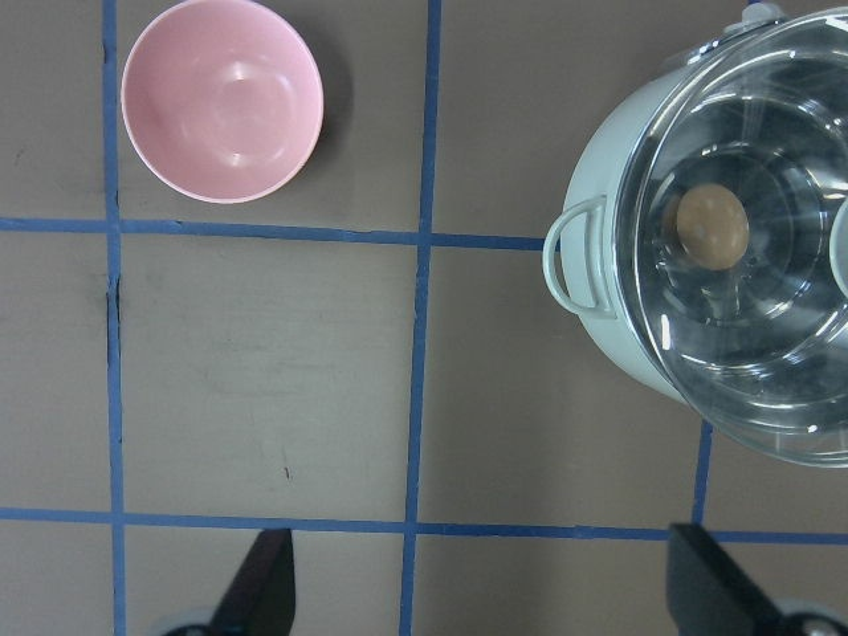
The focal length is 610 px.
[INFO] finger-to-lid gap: 376 millimetres
